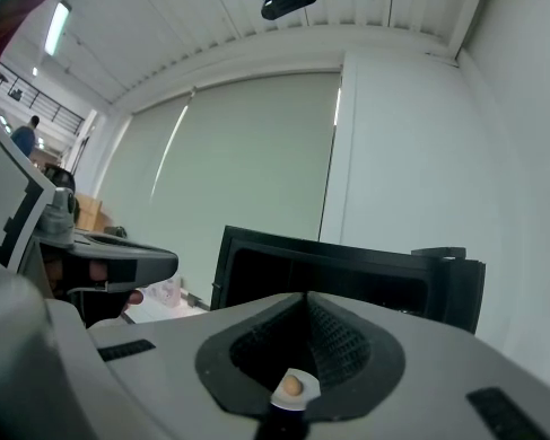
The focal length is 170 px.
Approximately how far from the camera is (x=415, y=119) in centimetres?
74.8

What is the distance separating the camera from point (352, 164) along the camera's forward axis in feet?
2.751

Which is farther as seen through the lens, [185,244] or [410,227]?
[185,244]

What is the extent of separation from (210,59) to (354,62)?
1580 mm

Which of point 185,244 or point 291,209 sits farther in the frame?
point 185,244

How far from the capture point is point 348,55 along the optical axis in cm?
99.8

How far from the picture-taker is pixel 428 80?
2.431 ft

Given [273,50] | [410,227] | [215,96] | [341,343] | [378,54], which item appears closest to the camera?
[341,343]

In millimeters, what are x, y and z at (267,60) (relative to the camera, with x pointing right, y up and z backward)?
(-135, 1532, -1271)

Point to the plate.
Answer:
(291, 388)

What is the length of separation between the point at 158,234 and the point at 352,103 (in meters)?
1.968

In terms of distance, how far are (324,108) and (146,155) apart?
2.205 meters

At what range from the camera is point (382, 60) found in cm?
89.7

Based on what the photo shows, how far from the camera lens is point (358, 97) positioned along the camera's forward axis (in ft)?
2.966

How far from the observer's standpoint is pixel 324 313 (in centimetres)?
8.5

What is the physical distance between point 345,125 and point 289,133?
0.474m

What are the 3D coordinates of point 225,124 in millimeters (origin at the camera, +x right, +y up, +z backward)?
(-500, 900, -1494)

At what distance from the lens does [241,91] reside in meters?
1.520
